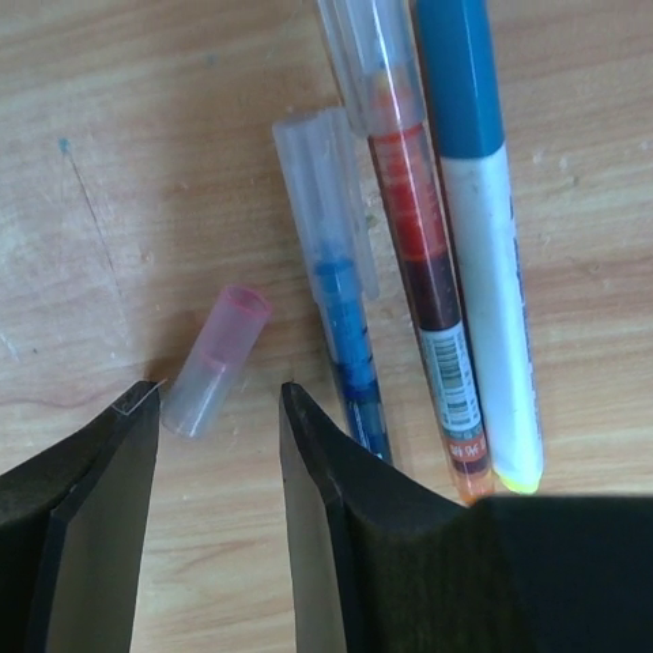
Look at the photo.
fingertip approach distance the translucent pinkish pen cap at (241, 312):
1.0 centimeters
